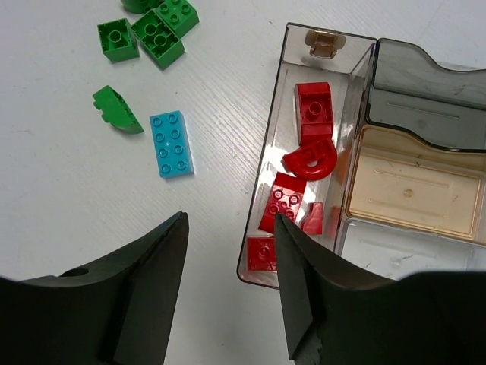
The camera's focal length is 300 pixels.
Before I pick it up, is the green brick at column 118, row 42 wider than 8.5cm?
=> Nope
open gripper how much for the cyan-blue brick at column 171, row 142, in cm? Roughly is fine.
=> 3cm
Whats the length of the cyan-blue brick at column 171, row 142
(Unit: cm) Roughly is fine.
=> Roughly 6cm.
